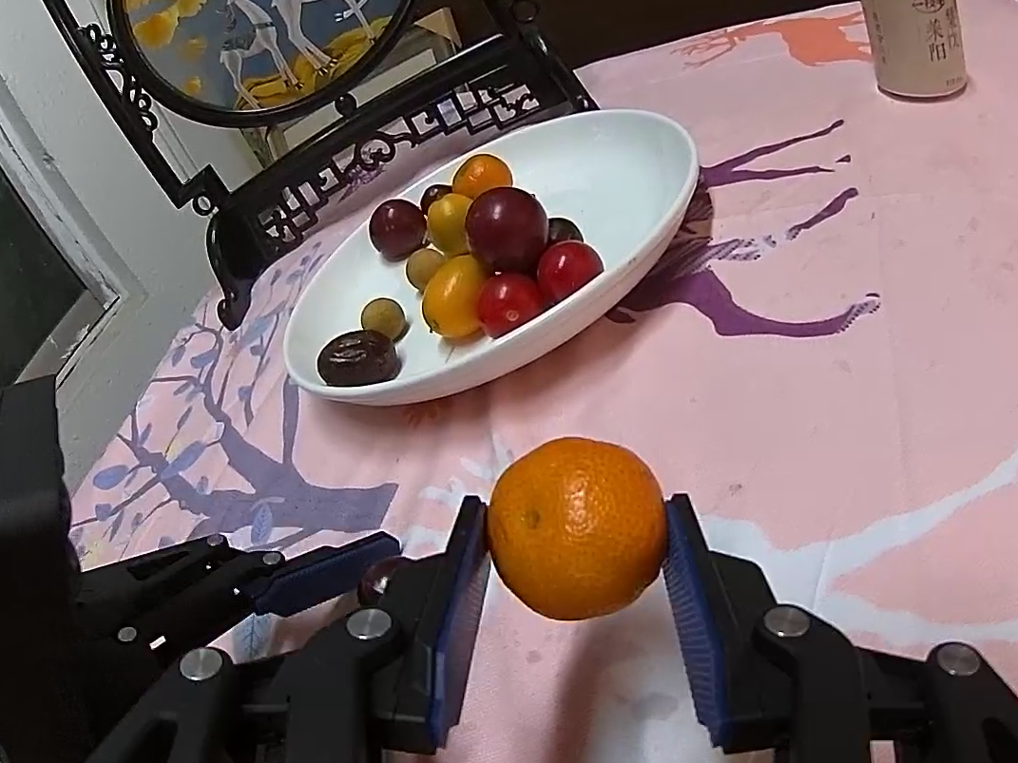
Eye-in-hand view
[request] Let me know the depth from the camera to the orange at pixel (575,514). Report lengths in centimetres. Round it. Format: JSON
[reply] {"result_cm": 11}
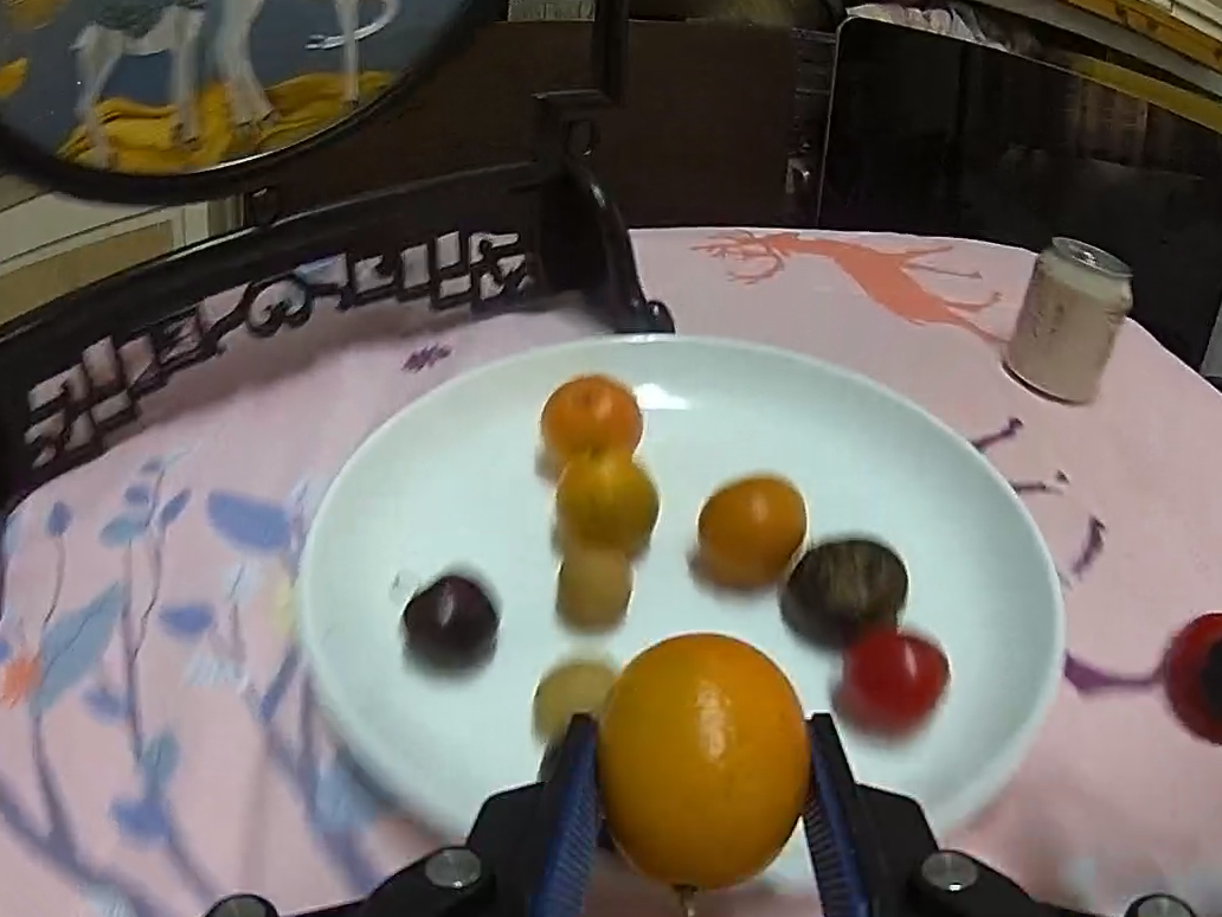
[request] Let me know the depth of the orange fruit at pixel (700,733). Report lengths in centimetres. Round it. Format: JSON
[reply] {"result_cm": 10}
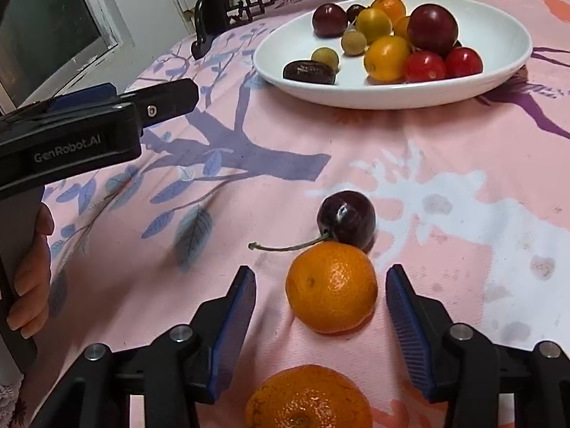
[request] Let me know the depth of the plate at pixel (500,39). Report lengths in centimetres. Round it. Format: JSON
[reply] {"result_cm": 23}
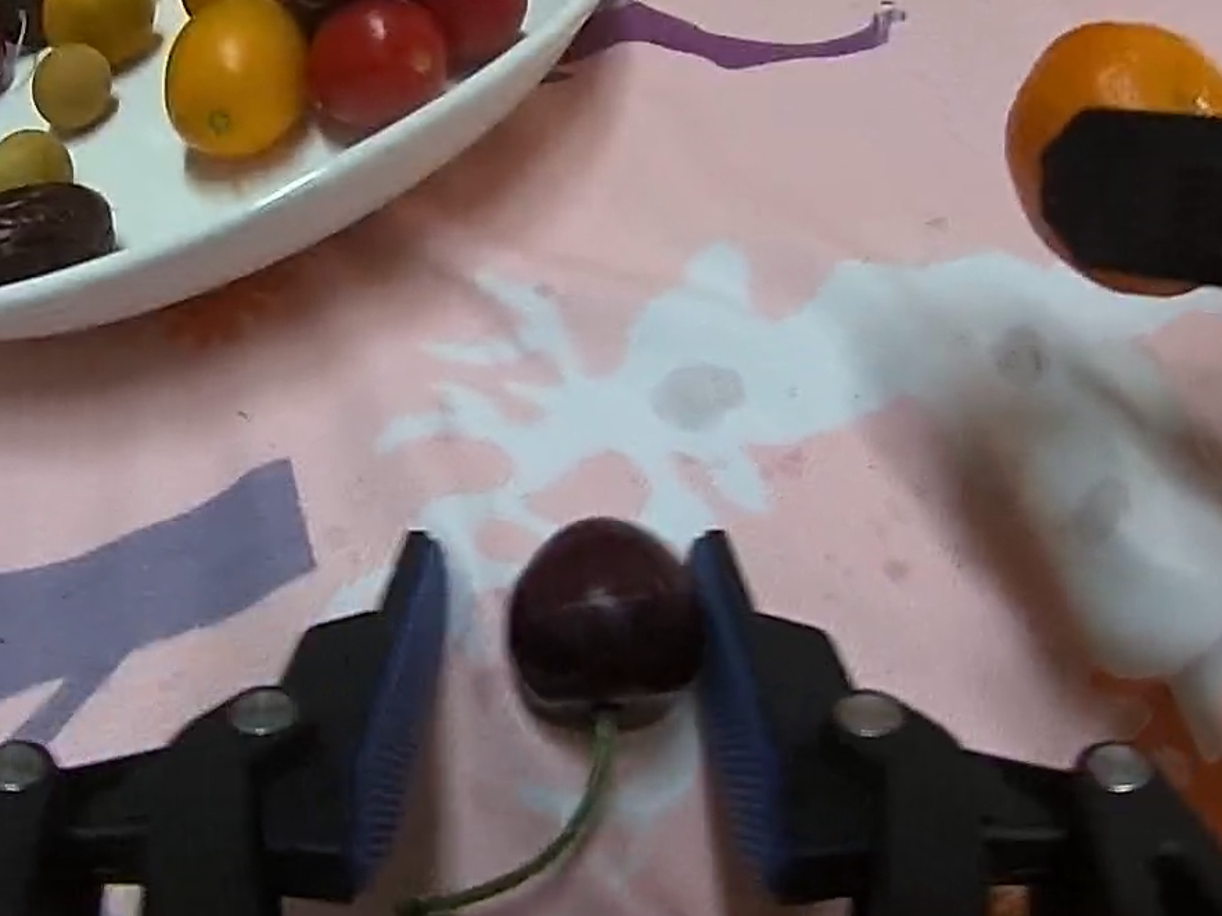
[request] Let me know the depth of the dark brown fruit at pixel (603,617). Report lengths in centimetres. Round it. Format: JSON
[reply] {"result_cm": 10}
